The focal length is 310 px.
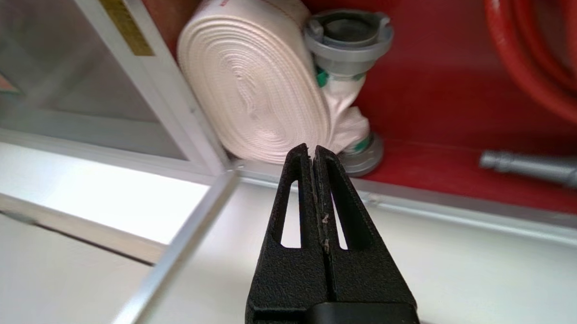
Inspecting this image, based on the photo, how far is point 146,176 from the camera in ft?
2.294

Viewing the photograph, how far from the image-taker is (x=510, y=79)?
429 millimetres

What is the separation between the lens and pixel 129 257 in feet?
2.041

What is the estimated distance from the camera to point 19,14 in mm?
392

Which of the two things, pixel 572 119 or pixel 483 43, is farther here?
pixel 483 43

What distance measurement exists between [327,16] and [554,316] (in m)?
0.436

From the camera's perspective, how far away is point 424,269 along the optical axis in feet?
1.308

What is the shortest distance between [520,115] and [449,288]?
28.2 centimetres

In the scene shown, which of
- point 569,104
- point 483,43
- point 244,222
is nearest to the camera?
point 569,104

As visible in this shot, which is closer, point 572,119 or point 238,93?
point 572,119

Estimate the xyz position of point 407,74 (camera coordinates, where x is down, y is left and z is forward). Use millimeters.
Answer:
(-132, -179, 474)

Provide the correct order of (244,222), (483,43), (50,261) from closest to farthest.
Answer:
(483,43), (244,222), (50,261)

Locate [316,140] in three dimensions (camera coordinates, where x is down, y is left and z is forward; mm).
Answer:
(-33, -42, 476)

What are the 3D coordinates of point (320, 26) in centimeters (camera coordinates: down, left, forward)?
(-15.9, -3.7, 36.9)

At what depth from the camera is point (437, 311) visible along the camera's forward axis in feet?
1.204

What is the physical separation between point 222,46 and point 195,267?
1.016 ft

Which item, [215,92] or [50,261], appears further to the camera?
[50,261]

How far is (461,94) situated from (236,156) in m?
0.382

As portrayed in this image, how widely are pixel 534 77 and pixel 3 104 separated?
2.938 feet

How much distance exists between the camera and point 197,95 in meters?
0.461

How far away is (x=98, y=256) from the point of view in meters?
0.637

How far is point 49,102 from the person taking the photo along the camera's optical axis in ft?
1.873

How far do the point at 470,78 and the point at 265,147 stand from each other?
1.061ft
